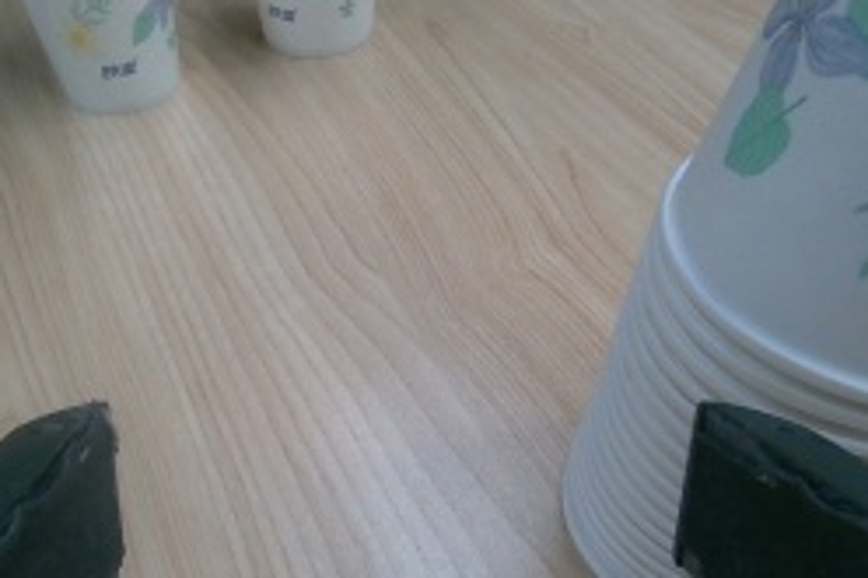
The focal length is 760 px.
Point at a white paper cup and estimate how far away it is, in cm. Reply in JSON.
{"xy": [106, 26], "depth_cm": 30.4}
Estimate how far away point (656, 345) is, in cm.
14.1
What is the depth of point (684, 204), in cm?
13.0
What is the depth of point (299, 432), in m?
0.227
